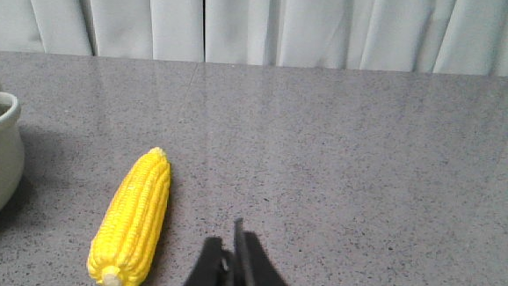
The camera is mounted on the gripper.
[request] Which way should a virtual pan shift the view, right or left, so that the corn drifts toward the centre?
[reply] left
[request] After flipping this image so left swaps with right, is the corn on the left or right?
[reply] right
